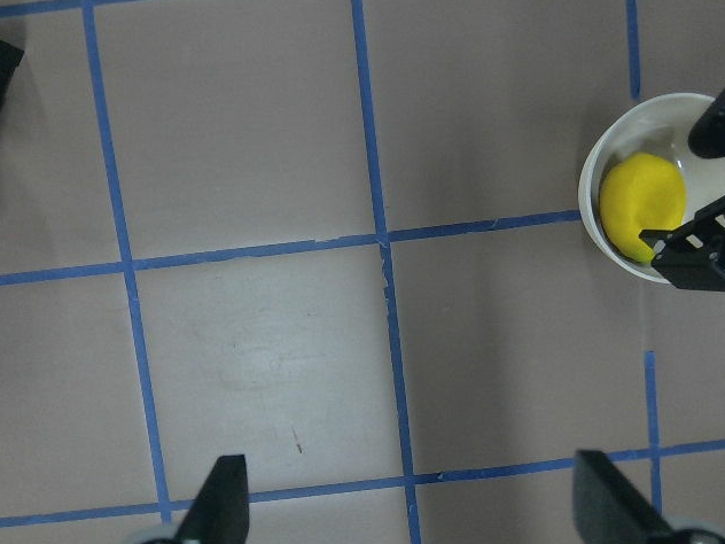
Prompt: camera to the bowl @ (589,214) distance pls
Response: approximately 43.9 centimetres

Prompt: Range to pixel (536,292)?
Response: approximately 50.2 centimetres

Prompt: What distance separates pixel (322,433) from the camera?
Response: approximately 51.6 centimetres

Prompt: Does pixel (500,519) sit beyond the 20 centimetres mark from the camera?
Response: yep

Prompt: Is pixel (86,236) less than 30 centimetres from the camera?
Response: nope

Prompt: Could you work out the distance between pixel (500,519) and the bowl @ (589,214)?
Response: approximately 31.0 centimetres

